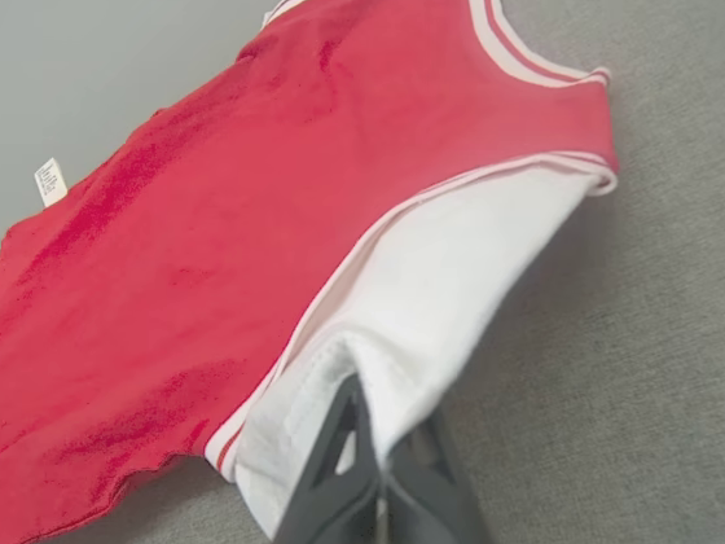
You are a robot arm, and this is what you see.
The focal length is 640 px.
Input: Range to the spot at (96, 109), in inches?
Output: 33.8
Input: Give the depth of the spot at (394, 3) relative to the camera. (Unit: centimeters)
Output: 37.2
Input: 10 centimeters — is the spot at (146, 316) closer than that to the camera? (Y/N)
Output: N.
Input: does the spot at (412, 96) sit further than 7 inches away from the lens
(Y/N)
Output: Y.
